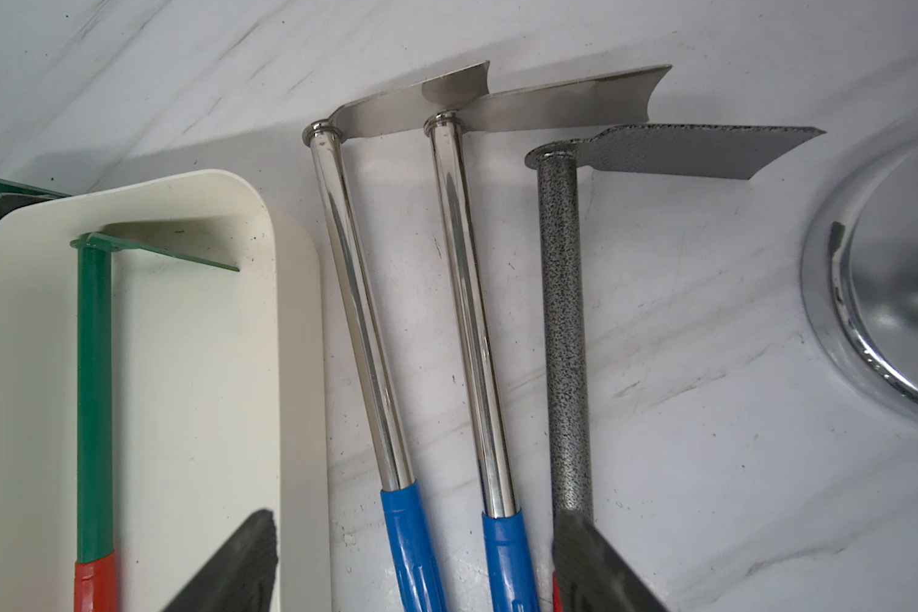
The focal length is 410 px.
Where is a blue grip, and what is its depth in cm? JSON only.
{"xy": [508, 549], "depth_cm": 23.9}
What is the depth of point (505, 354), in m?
0.27
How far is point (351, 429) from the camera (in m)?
0.30
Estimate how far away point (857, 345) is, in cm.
21.0
